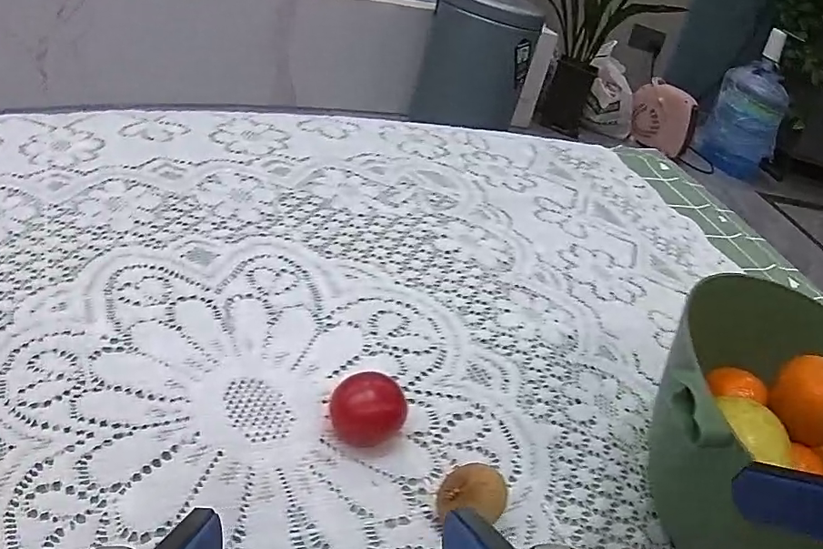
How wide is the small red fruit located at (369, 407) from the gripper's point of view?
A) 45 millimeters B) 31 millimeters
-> B) 31 millimeters
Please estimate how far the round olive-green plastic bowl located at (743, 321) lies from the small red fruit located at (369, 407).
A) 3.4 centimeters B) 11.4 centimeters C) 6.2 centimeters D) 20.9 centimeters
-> D) 20.9 centimeters
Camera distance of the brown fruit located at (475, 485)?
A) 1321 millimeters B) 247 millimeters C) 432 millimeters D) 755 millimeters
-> B) 247 millimeters
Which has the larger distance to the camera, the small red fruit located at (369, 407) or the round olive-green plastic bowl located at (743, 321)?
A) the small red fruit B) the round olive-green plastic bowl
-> B) the round olive-green plastic bowl
